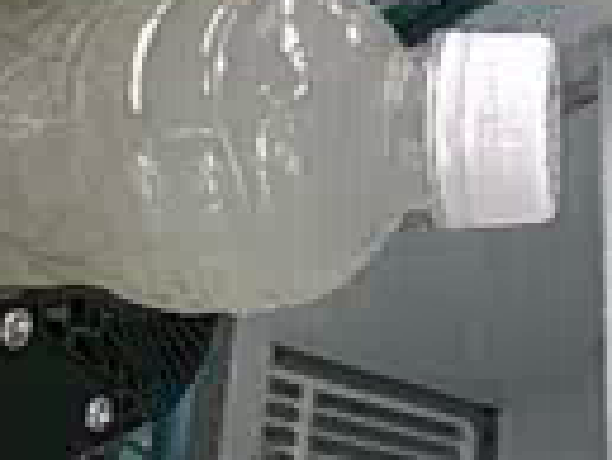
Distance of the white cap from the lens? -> 15.2 cm.
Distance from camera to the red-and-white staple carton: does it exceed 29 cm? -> I can't tell, because I don't see any red-and-white staple carton.
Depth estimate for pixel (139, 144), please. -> 14.7 cm.
